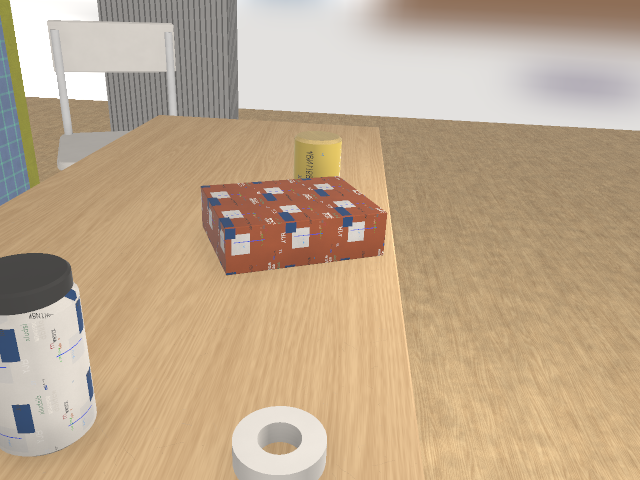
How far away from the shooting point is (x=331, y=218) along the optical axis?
682 mm

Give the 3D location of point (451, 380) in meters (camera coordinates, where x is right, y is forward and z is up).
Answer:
(0.365, 1.551, -0.390)

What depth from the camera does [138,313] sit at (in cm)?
57.7

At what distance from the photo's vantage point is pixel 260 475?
1.209 ft

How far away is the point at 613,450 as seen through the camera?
133.0 centimetres

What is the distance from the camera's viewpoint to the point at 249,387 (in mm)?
476

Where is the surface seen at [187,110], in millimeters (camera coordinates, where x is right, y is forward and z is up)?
(-544, 2291, 532)

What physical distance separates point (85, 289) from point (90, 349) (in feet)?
0.398

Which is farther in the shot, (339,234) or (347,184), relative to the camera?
(347,184)

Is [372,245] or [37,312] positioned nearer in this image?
[37,312]

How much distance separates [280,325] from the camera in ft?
1.861

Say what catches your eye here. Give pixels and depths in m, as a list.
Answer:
- box [290,223]: 0.665 m

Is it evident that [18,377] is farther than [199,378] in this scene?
No

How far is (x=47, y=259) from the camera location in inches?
15.32

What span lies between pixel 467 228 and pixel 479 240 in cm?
13.9

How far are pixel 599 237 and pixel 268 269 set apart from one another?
2.324 metres

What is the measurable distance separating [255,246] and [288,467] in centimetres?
32.7

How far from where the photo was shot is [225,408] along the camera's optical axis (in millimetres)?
451
